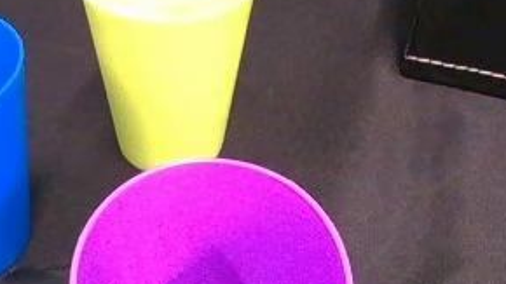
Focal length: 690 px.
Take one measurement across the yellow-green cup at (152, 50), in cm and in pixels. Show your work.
True size ≈ 5.4 cm
Edges: (100, 64), (247, 26)
Size in pixels = √((247 − 100)² + (64 − 26)²) = 152 px
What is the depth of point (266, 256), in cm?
17.3
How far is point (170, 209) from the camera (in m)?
0.170
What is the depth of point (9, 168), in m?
0.215
